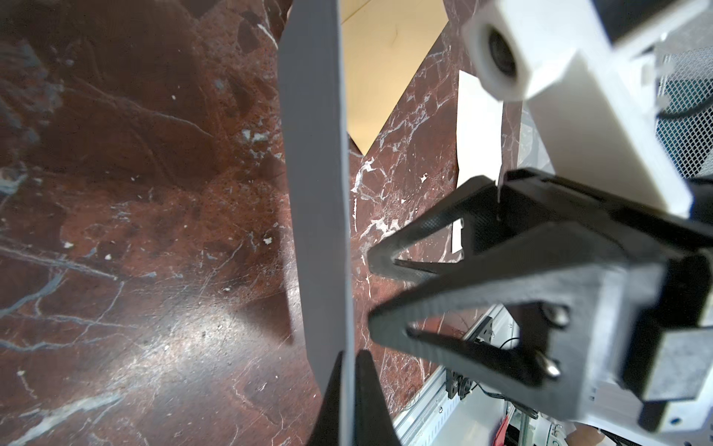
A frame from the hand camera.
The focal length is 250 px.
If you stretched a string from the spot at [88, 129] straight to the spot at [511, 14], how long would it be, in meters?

About 0.185 m.

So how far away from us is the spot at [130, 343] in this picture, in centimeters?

About 14.3 cm.

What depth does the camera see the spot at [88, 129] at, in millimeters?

About 122 mm.

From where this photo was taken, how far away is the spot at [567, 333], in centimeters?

About 8.0 cm.

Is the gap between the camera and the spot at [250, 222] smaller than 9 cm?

No.

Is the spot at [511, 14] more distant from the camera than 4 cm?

Yes.

